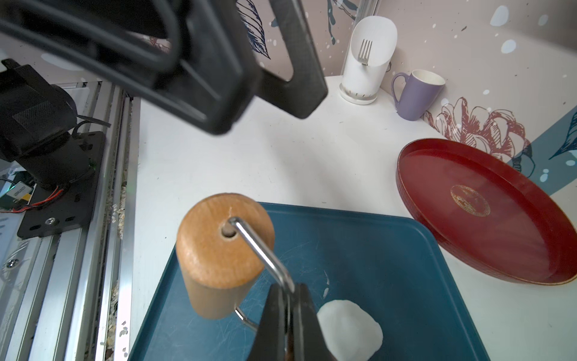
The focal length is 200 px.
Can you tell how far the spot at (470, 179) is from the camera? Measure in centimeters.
That's 43.8 centimeters.
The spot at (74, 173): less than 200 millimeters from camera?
No
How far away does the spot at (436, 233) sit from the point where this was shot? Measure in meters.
Around 0.322 meters.
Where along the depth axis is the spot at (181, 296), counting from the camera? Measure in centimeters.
The depth is 23.8 centimeters.
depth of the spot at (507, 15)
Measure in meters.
Somewhere near 0.407 meters.
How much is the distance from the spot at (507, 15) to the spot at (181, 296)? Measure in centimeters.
Looks like 73.6 centimeters.
